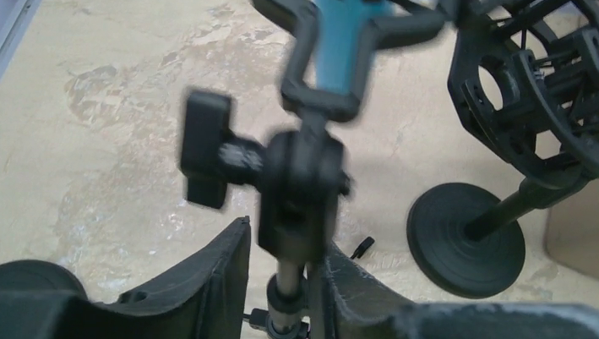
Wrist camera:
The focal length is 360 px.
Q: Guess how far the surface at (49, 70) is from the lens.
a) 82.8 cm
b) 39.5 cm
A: b
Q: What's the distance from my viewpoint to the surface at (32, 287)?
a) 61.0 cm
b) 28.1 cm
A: b
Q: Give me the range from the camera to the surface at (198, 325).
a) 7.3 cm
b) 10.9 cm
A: a
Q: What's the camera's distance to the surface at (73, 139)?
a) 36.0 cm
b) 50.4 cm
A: a
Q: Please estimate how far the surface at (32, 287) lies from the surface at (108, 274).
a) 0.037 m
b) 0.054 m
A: b
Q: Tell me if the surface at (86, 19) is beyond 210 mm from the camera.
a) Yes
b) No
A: a
